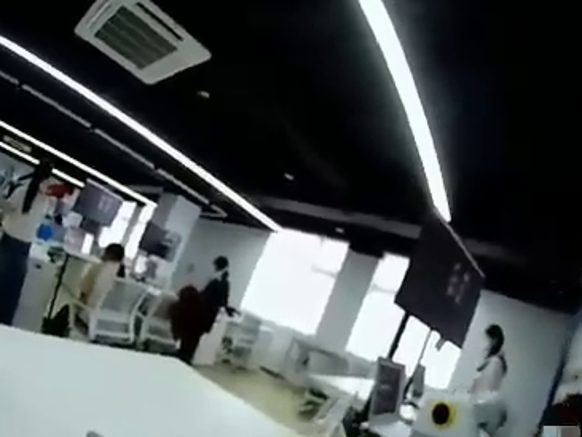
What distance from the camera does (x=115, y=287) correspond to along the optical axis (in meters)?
2.328

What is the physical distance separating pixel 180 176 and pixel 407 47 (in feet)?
14.470

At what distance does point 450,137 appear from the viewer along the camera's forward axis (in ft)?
7.768

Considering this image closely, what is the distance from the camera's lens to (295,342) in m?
4.390

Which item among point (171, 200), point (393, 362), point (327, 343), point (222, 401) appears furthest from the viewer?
point (171, 200)

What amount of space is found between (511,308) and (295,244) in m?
3.388

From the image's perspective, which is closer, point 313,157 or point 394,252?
point 313,157

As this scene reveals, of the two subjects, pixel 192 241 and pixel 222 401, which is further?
pixel 192 241

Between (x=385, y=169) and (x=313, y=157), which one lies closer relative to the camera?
(x=385, y=169)

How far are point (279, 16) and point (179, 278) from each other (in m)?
5.134

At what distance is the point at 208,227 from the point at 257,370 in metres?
3.043

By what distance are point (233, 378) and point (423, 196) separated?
9.532 ft

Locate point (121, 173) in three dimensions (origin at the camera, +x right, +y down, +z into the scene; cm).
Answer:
(-316.7, -100.4, 581.3)

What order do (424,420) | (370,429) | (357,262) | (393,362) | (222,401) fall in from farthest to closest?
(357,262), (393,362), (222,401), (370,429), (424,420)

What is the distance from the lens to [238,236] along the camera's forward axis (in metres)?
5.915

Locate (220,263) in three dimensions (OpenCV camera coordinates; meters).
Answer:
(-0.731, 0.455, 3.445)

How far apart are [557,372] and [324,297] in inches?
132.11

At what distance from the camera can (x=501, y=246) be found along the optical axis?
10.456 feet

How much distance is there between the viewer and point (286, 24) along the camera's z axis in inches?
78.13

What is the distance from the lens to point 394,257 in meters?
4.672

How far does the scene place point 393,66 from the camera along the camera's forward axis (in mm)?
1676

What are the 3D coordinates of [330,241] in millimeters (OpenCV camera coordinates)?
(619, 358, 5242)

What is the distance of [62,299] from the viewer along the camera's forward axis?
9.785 feet
